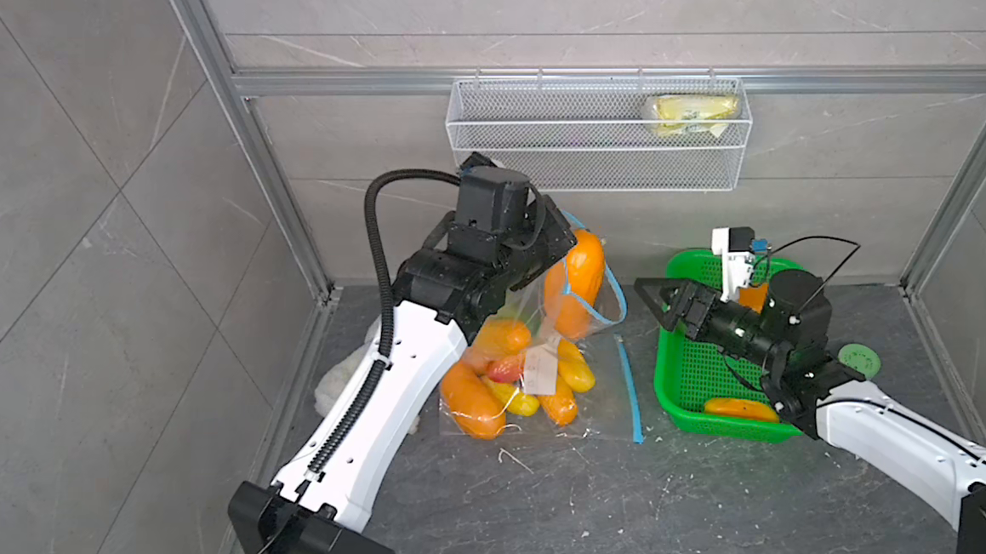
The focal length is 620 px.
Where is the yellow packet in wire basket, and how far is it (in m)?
(664, 106), 0.873 m
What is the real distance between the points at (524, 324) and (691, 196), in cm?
43.8
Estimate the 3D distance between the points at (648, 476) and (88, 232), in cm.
78.7
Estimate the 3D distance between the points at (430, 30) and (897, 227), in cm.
89.4
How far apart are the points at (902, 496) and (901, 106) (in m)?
0.611
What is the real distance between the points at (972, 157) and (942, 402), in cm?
41.7
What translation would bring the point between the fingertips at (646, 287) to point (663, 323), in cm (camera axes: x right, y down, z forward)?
1.2, 4.9, -7.7
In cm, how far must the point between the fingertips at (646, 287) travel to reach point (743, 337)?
14.9
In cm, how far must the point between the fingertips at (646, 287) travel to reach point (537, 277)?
16.8
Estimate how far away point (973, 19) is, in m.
0.890
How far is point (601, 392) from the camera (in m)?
1.063
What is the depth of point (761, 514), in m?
0.927
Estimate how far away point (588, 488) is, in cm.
95.5
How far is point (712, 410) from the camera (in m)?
0.992
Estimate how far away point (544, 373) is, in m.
0.980
